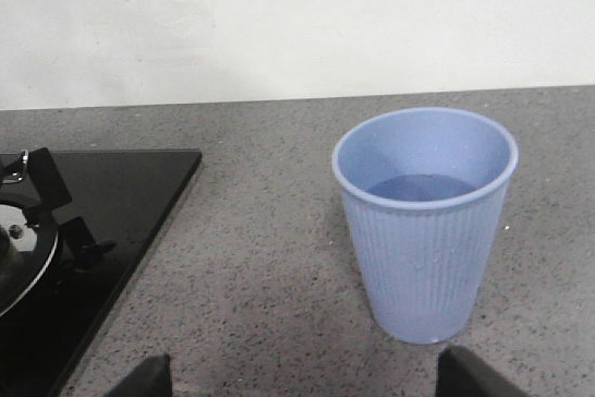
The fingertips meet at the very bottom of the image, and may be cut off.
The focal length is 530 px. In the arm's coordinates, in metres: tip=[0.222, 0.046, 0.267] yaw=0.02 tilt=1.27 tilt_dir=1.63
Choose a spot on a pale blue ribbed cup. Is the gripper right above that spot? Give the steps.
Pale blue ribbed cup: pixel (425, 223)
Spot straight below the gripper: below the picture
Gap right in the picture: about 0.045 m
Gap up in the picture: about 0.106 m
Picture right, in the arm's axes = (cos(yaw), sin(yaw)) = (cos(0.02), sin(0.02)) = (1.000, 0.020)
Picture up, in the arm's axes = (-sin(yaw), cos(yaw)) = (-0.020, 1.000)
Move = gap right * picture right + gap up * picture up = 0.045 * (1.000, 0.020) + 0.106 * (-0.020, 1.000) = (0.043, 0.107) m
New position = tip + move = (0.222, 0.046) + (0.043, 0.107) = (0.265, 0.153) m
Distance to move = sqrt(0.043^2 + 0.107^2) = 0.115 m
Lined up (within 0.02 m)? 0.115 >= 0.02, so no
